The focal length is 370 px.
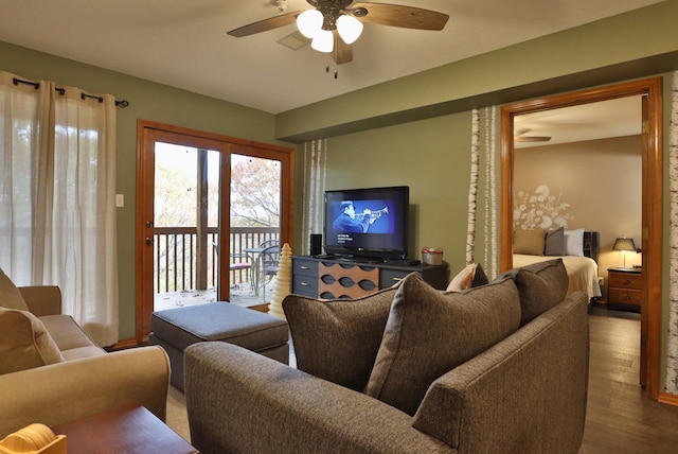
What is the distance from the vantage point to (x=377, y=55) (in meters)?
2.94

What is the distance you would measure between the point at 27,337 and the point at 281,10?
2.12m

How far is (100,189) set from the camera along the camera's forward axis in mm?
3184

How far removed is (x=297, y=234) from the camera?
4859 millimetres

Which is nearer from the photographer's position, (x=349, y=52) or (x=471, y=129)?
(x=349, y=52)

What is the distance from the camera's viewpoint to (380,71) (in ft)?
10.6

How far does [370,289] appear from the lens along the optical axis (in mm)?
3514

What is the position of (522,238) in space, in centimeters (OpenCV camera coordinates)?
(283, 17, 577)

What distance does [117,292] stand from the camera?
3.29 metres

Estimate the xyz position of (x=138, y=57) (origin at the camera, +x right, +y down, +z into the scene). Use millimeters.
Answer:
(-1627, -1369, 3035)

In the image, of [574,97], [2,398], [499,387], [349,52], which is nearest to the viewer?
[499,387]

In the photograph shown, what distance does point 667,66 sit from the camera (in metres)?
2.37

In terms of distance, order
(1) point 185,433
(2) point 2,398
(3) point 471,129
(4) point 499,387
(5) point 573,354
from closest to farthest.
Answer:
(4) point 499,387
(2) point 2,398
(5) point 573,354
(1) point 185,433
(3) point 471,129

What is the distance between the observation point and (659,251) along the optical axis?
2.43m

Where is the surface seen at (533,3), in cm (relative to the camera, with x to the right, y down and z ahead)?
(115, -132, 222)

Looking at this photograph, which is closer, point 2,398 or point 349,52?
point 2,398

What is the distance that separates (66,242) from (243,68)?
203 centimetres

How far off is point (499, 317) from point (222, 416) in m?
0.84

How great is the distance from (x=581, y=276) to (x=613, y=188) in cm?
176

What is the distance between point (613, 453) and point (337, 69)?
3.15 m

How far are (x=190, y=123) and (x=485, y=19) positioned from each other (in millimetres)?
2868

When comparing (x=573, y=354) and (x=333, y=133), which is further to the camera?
(x=333, y=133)

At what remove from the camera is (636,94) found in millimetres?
2572
